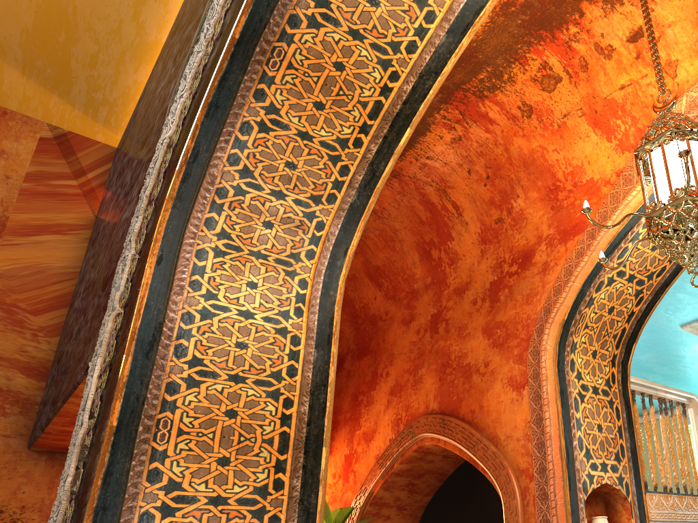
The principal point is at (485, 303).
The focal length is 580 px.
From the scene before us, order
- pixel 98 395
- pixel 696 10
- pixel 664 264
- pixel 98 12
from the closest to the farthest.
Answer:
pixel 98 395 < pixel 696 10 < pixel 664 264 < pixel 98 12

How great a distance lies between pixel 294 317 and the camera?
11.7ft

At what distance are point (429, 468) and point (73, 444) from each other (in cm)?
445

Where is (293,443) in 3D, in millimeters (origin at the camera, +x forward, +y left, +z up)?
(3309, 1101, -802)

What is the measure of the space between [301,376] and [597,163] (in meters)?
3.12

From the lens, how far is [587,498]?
205 inches

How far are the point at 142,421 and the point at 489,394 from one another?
10.7 ft

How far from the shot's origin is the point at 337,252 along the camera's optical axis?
3.83 meters

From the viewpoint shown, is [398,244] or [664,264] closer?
[664,264]

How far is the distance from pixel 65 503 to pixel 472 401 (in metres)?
3.65

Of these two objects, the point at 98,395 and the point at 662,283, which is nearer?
the point at 98,395

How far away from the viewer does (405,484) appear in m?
6.78

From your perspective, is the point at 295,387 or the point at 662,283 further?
the point at 662,283

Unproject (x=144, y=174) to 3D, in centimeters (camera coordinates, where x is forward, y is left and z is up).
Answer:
(435, 260, 96)

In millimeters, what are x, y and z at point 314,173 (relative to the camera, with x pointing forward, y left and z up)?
(3576, 1088, 796)

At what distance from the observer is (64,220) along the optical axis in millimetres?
6884

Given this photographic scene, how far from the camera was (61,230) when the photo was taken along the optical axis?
683 centimetres

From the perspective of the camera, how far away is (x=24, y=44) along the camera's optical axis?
6.67 meters

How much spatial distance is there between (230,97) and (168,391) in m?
1.60

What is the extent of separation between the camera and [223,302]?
332cm

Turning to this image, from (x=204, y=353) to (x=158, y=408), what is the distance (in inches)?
14.4

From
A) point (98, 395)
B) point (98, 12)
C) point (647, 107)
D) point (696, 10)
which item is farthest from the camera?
point (98, 12)

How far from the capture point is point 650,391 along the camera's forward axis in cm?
614
